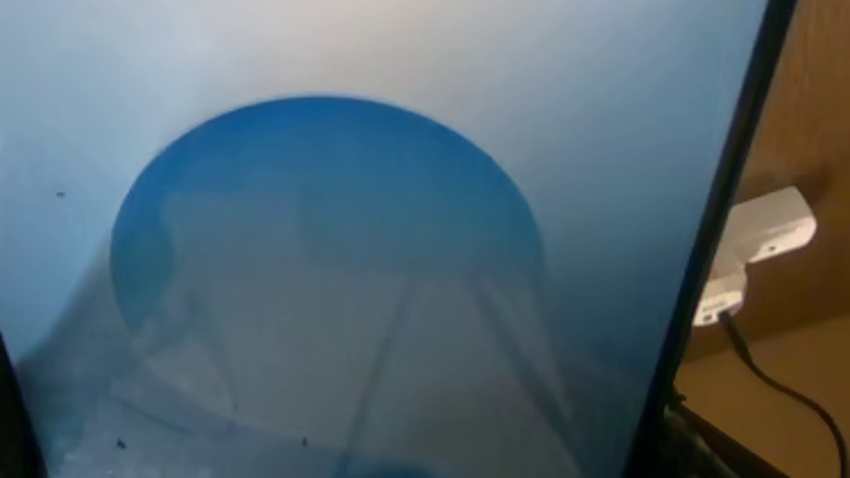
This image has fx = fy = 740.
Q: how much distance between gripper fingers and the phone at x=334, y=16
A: approx. 5.7 centimeters
